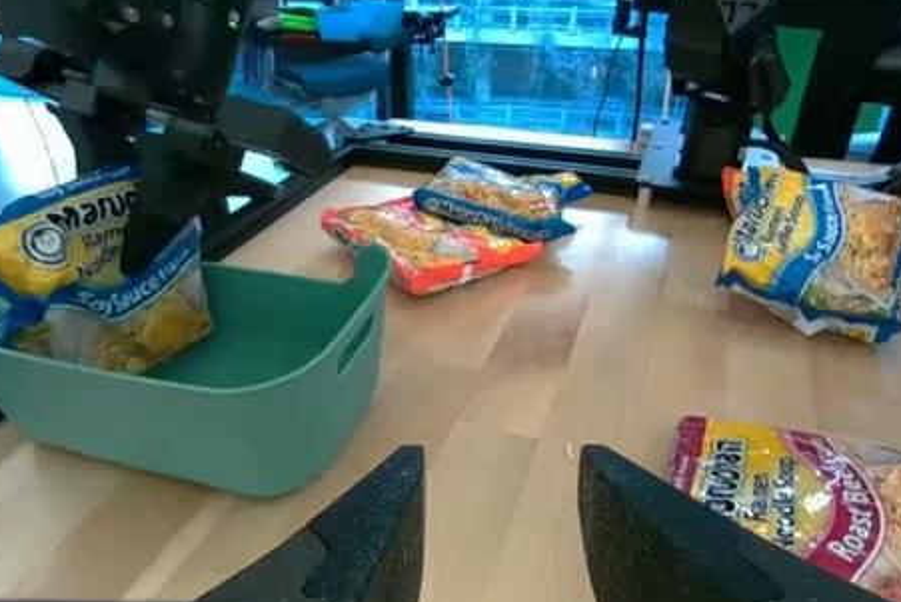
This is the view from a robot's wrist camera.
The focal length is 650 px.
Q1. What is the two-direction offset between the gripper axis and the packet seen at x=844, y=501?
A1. 153 millimetres to the right, 88 millimetres down.

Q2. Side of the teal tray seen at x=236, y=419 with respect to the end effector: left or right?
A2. Left.

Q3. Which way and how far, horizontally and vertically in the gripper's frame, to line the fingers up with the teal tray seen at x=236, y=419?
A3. 96 millimetres to the left, 63 millimetres down.

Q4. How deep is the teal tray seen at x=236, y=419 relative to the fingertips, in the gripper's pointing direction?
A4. 151 millimetres.

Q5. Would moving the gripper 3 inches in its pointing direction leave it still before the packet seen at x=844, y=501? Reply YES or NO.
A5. YES.

